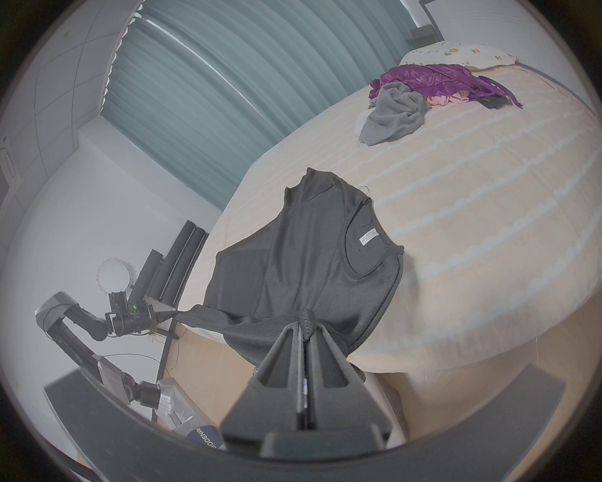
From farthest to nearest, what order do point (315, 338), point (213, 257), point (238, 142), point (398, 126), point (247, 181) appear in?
point (238, 142)
point (247, 181)
point (213, 257)
point (398, 126)
point (315, 338)

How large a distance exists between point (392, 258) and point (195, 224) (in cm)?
274.6

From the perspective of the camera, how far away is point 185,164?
74.43 inches

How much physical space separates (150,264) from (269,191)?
2.098 m

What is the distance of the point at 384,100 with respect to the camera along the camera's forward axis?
1.010 ft

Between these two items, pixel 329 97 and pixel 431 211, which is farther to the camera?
pixel 329 97

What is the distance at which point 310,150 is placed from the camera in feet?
2.153

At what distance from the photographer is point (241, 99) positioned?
1.224m

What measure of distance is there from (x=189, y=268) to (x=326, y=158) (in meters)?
2.276

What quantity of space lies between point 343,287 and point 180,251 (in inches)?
96.48

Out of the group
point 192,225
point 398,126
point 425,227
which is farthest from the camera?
point 192,225

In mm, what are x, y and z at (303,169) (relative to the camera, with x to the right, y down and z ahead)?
(12, -269, 583)

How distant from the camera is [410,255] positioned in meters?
0.201

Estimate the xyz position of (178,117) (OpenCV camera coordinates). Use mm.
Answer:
(-1410, -1427, 1326)

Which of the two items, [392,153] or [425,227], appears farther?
[392,153]

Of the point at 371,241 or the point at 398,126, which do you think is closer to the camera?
the point at 371,241

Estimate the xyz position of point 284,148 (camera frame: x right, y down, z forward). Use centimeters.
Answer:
(-11.0, -62.5, 101.0)

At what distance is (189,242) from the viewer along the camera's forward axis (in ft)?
6.859

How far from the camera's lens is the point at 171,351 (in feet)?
5.414

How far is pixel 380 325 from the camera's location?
18.0 cm

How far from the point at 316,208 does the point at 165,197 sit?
2602mm

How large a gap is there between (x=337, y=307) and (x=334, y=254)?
3.69 inches

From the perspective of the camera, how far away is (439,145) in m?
0.244
